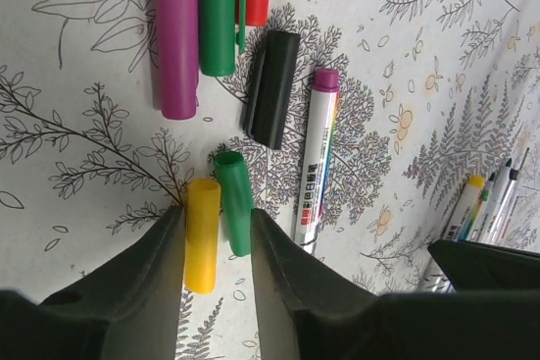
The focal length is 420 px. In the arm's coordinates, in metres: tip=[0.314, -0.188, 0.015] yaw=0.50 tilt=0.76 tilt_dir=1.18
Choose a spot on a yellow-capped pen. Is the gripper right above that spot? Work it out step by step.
Yellow-capped pen: at (204, 188)
Where the gripper would land: (219, 216)
Error right in the image: about -0.005 m
Error up in the image: about 0.012 m
Image right, in the arm's axes = (cos(yaw), sin(yaw)) = (cos(0.50), sin(0.50)) = (0.878, 0.479)
Image up, in the arm's axes = (-sin(yaw), cos(yaw)) = (-0.479, 0.878)
Move = error right * image right + error up * image up = -0.005 * (0.878, 0.479) + 0.012 * (-0.479, 0.878) = (-0.010, 0.008) m
New position = tip + move = (0.314, -0.188) + (-0.010, 0.008) = (0.304, -0.180) m
Distance to move = sqrt((-0.010)^2 + 0.008^2) = 0.013 m
Lined up (within 0.02 m)? 0.013 < 0.02, so yes
